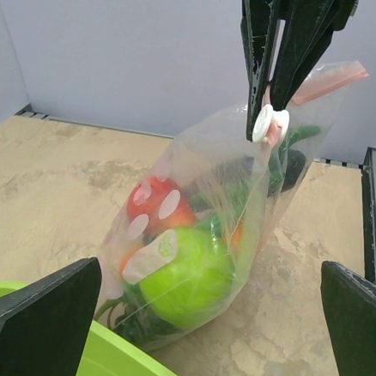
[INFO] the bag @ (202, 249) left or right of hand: left
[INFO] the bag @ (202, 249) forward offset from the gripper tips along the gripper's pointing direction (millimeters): 74
